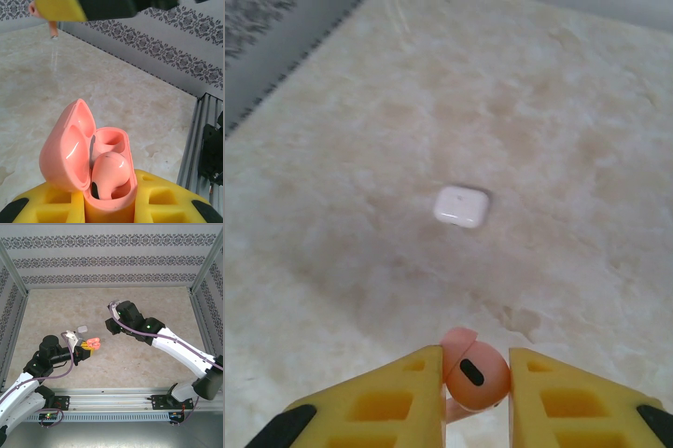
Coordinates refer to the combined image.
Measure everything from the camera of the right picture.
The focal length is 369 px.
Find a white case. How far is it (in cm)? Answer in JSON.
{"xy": [460, 206], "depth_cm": 40.0}
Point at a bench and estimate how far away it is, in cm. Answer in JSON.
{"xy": [644, 140], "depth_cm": 41.8}
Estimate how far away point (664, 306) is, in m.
0.339
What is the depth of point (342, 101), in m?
0.537
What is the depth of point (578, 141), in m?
0.433
